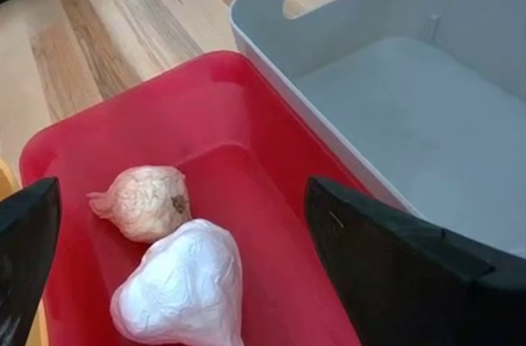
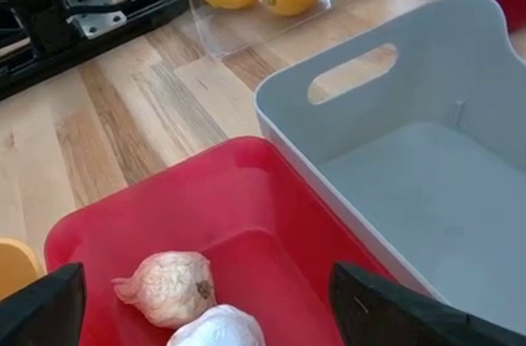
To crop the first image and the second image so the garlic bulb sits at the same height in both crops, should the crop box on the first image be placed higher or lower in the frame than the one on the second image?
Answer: Higher
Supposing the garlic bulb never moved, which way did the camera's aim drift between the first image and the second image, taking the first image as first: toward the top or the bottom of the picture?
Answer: The top
